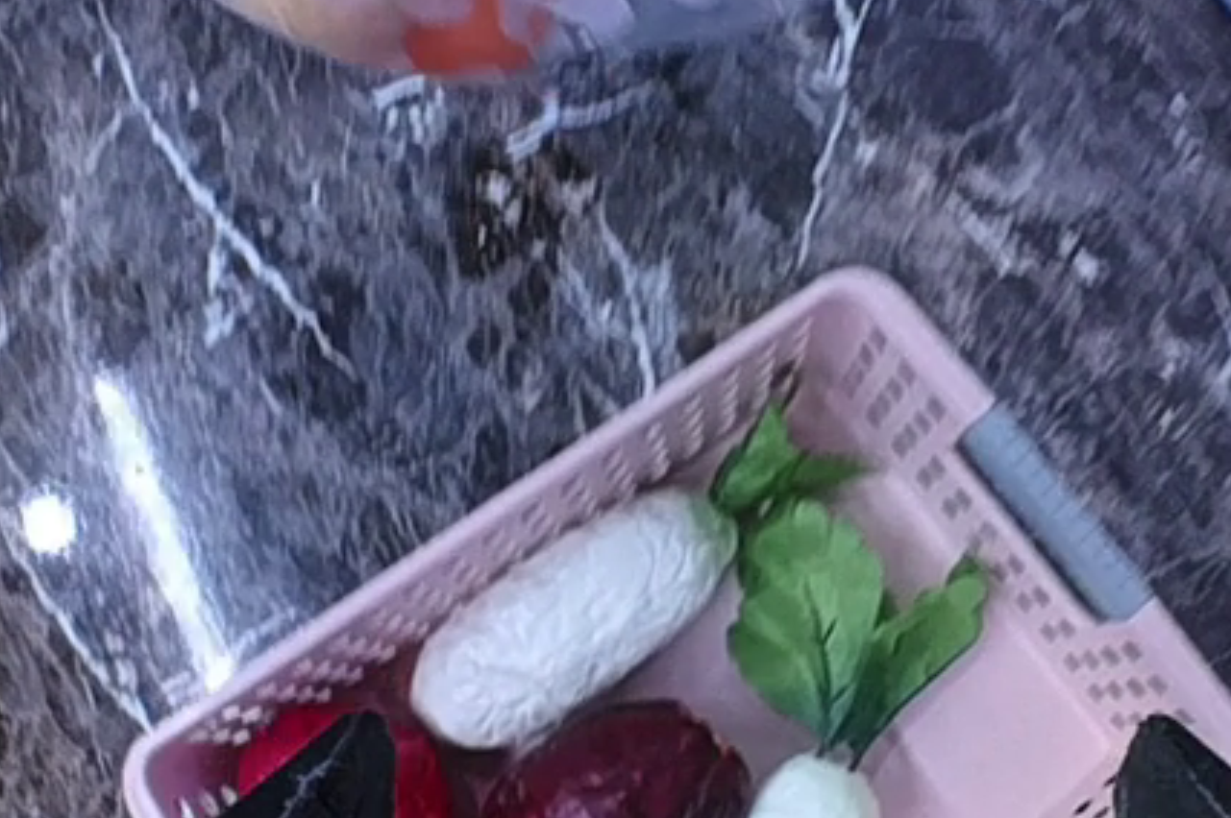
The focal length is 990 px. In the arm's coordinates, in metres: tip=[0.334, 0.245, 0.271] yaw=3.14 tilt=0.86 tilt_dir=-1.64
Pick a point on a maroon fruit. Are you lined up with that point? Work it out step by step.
Maroon fruit: pixel (618, 816)
Where the gripper would land if lowered straight down: (705, 717)
Gap right in the image ≈ -0.026 m
Gap up in the image ≈ -0.030 m
Image right, in the arm's axes = (cos(yaw), sin(yaw)) = (cos(3.14), sin(3.14)) = (-1.000, 0.002)
Image up, in the arm's axes = (-sin(yaw), cos(yaw)) = (-0.002, -1.000)
Move = gap right * image right + gap up * image up = -0.026 * (-1.000, 0.002) + (-0.030) * (-0.002, -1.000) = (0.026, 0.030) m
Goal = tip + move = (0.334, 0.245) + (0.026, 0.030) = (0.360, 0.275) m
Distance to move = sqrt(0.026^2 + 0.030^2) = 0.040 m
Lined up (within 0.02 m)? 0.040 >= 0.02, so no
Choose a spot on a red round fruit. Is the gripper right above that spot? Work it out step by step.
Red round fruit: pixel (425, 810)
Where the gripper would land if lowered straight down: (705, 717)
Gap right in the image ≈ -0.089 m
Gap up in the image ≈ -0.035 m
Image right, in the arm's axes = (cos(yaw), sin(yaw)) = (cos(3.14), sin(3.14)) = (-1.000, 0.002)
Image up, in the arm's axes = (-sin(yaw), cos(yaw)) = (-0.002, -1.000)
Move = gap right * image right + gap up * image up = -0.089 * (-1.000, 0.002) + (-0.035) * (-0.002, -1.000) = (0.089, 0.035) m
Goal = tip + move = (0.334, 0.245) + (0.089, 0.035) = (0.423, 0.280) m
Distance to move = sqrt(0.089^2 + 0.035^2) = 0.096 m
Lined up (within 0.02 m)? 0.096 >= 0.02, so no
